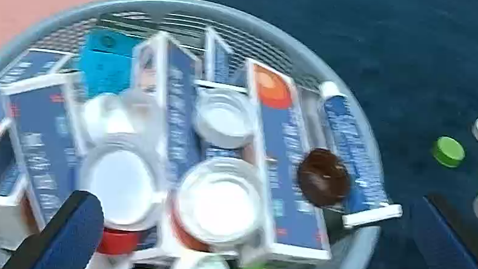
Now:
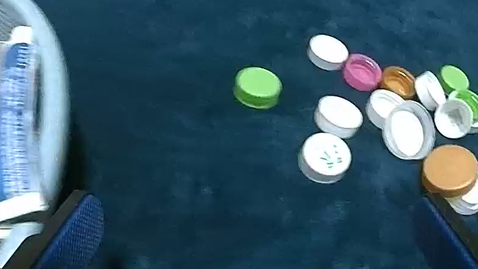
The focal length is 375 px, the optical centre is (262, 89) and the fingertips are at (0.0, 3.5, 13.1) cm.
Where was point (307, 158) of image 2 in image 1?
out of view
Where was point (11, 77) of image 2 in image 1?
[348, 122]
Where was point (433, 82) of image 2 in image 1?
out of view
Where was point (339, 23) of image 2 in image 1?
out of view
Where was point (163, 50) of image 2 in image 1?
[379, 112]
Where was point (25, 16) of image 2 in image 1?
[319, 70]
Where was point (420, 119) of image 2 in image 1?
out of view
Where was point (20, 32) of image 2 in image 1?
[331, 86]
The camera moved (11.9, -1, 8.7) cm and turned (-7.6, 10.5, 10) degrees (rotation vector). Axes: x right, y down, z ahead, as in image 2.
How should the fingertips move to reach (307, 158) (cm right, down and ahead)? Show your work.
Match in image 1: out of view, so can't triangulate
Estimated depth ≈ 21.9 cm
Right of the camera = (x − centre x) × depth / focal length = (307 − 262) × 21.9 / 375 = 2.6 cm
Down from the camera = (y − centre y) × depth / focal length = (158 − 89) × 21.9 / 375 = 4.0 cm
From the fingertips = (right, down, depth) − fingertips = (2.6, 4.0, 21.9) − (0.0, 3.5, 13.1) = (2.6, 0.5, 8.8) cm
Between the fingers? no
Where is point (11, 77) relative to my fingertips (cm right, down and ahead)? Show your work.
Match in image 1: (348, 122)
Lens distortion: too large to triangulate
Estimated depth ≈ 13.7 cm
Right of the camera ≈ -11.0 cm
Down from the camera ≈ -0.5 cm
From the fingertips = (right, down, depth) − fingertips = (-11.0, -0.5, 13.7) − (0.0, 3.5, 13.1) = (-11.0, -4.0, 0.6) cm
Between the fingers? no
